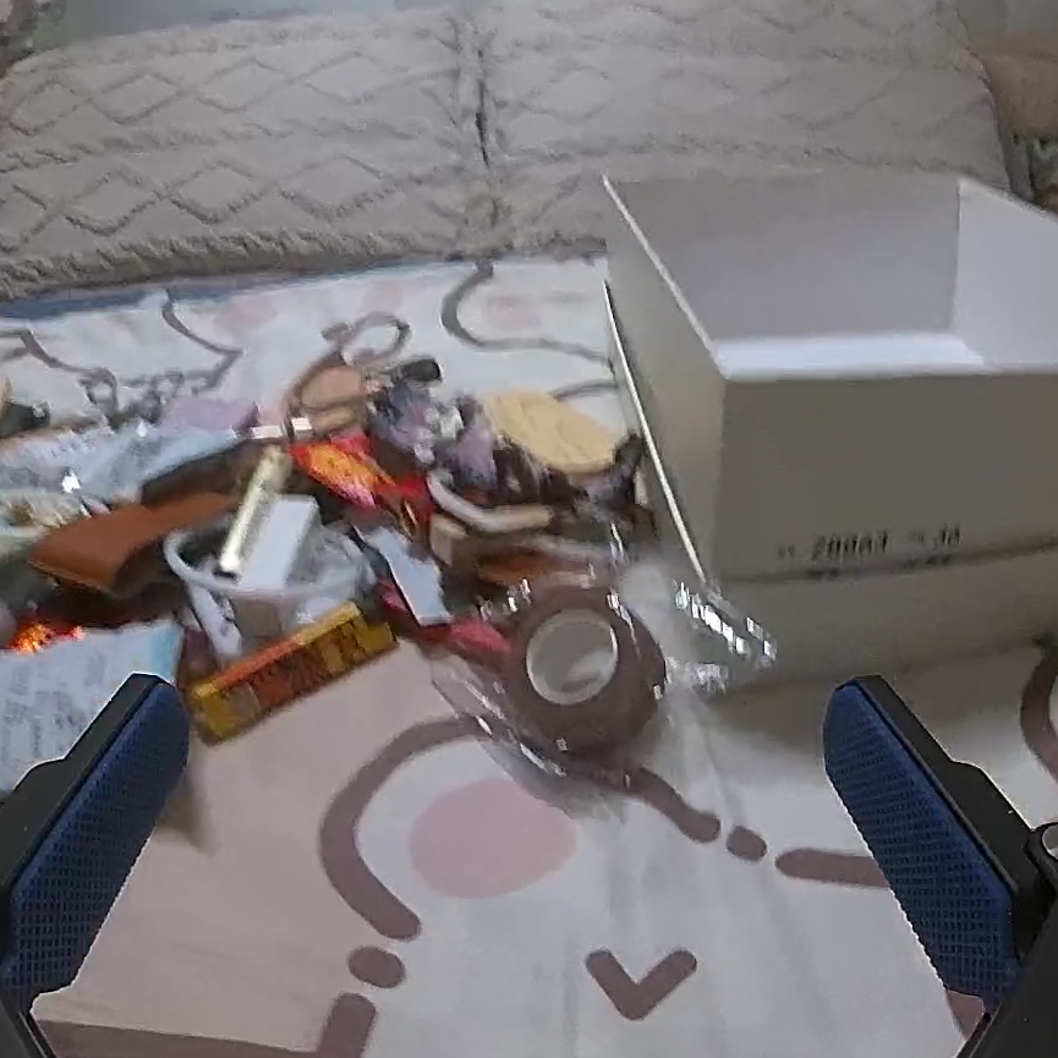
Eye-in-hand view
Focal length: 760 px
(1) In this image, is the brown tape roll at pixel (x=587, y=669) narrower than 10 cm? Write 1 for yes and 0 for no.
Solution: 1
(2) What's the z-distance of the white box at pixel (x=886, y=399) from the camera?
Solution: About 18.6 cm
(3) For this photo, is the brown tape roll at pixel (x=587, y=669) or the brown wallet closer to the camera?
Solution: The brown tape roll
